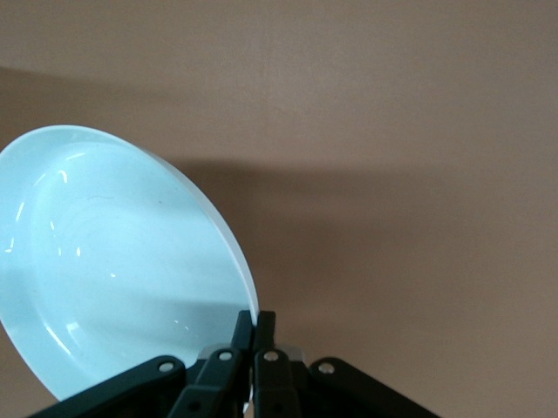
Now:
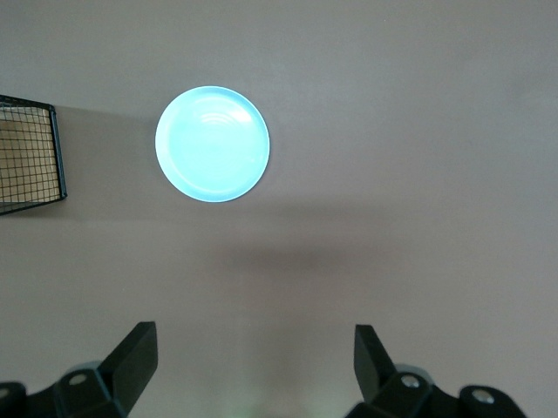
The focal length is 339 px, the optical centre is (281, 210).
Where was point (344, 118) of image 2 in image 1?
[425, 82]
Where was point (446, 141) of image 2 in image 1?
out of view
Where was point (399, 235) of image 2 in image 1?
[498, 267]
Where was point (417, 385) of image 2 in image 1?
on the gripper
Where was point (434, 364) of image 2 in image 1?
out of view
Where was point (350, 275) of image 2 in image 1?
[418, 324]
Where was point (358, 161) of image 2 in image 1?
[443, 153]
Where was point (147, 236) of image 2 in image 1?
hidden
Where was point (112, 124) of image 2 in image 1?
[47, 92]
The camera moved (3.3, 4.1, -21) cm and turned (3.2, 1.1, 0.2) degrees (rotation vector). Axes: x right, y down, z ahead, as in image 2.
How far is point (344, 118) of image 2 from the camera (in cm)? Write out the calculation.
In image 1: (425, 82)
Lens distortion: small
Corrected for the turn = (425, 82) rotated by (-3.2, -1.1, -0.2) degrees = (414, 104)
Disparity in x = 414 - 344 = 70 px
Pixels from centre = 414 - 281 = 133 px
Depth = (focal length · move right - pixels from centre · move ahead) / disparity = (339 · 3.3 - 133 · (-21)) / 70 = (1118.7 - (-2793)) / 70 = 3911.7 / 70 = 55.9 cm
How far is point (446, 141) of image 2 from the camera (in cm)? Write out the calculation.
In image 1: out of view, so can't triangulate
Estimated depth ≈ 55.9 cm
